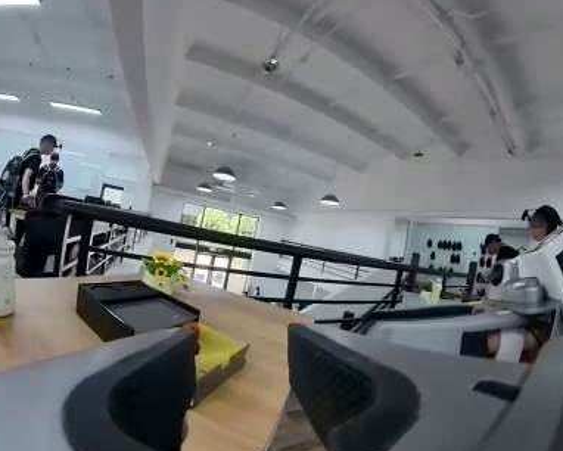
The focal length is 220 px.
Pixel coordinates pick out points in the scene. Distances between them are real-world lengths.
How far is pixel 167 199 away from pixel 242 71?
12.081 feet

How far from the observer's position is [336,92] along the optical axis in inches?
134.61

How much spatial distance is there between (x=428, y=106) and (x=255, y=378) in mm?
4456

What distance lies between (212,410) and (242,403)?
5.7cm

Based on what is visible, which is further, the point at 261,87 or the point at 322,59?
the point at 261,87

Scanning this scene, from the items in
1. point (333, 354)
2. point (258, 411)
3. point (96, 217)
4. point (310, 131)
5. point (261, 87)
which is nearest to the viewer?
point (333, 354)

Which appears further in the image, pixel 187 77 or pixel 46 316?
pixel 187 77

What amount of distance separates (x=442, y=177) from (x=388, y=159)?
4.668 feet

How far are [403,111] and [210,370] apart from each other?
14.902ft

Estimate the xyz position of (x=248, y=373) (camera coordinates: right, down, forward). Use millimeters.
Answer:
(-60, 312, 415)

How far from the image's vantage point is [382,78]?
276.1cm

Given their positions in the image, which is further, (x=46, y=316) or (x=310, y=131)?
(x=310, y=131)

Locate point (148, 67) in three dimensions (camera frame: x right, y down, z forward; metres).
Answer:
(-1.013, -1.281, 1.339)

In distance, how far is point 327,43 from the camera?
2.27 m

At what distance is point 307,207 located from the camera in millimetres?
6231

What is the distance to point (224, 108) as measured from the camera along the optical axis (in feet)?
13.57

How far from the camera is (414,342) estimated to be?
12.4 centimetres

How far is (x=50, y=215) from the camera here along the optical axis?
3.150 ft

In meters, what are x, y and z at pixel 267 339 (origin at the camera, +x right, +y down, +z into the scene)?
(-0.033, 0.328, 0.601)

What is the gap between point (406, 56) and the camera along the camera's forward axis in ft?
7.63

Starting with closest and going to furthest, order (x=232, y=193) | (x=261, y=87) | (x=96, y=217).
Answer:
(x=96, y=217) < (x=261, y=87) < (x=232, y=193)

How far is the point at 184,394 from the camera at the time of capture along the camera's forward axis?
2.87 inches

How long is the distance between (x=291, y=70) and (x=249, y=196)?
3456 millimetres
